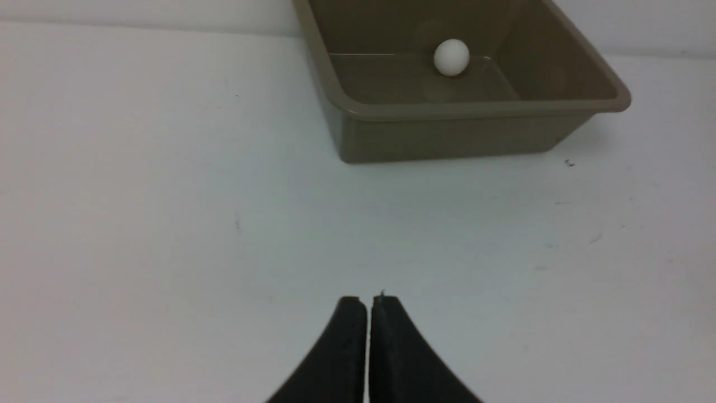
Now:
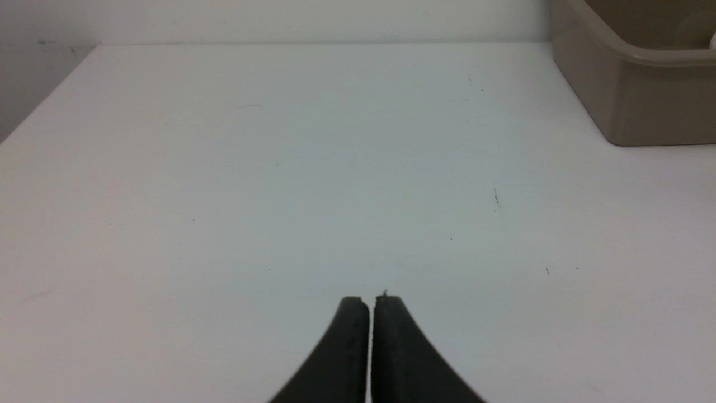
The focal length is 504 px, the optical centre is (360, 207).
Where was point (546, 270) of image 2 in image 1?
[273, 302]
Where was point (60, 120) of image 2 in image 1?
out of view
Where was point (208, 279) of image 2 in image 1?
out of view
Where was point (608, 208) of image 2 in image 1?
[332, 231]
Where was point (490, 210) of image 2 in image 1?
[230, 242]
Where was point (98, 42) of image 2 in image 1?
out of view
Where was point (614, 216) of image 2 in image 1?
[336, 239]
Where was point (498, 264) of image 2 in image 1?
[232, 302]
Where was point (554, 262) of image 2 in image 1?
[281, 294]
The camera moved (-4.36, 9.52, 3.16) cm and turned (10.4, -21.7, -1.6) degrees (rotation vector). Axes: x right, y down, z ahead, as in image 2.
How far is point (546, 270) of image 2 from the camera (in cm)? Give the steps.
Match in image 1: (273, 302)
Lens distortion: small
With the camera's turn undone = (273, 302) rotated by (-10.4, 21.7, 1.6) degrees = (463, 403)
Parallax in y = 403 - 270 = 133 px
Pixels from centre = 403 - 207 = 196 px
Depth = (focal length × move down - pixels from centre × move ahead) / parallax = (504 × 9.52 - 196 × 3.16) / 133 = (4798.08 - 619.36) / 133 = 4178.72 / 133 = 31.4 cm
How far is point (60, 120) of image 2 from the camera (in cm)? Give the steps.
Match in image 1: out of view, so can't triangulate
Depth ≈ 42.9 cm
